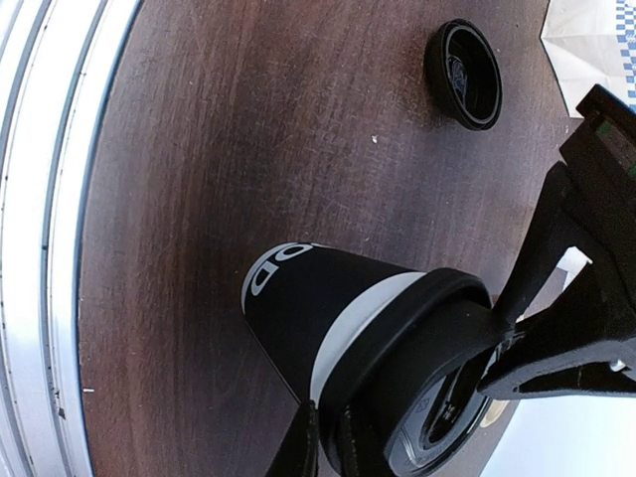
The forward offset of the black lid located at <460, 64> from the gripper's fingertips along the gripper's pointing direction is 7.8 inches.
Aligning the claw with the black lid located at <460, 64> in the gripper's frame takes 4.1 inches to the right and 4.7 inches up.
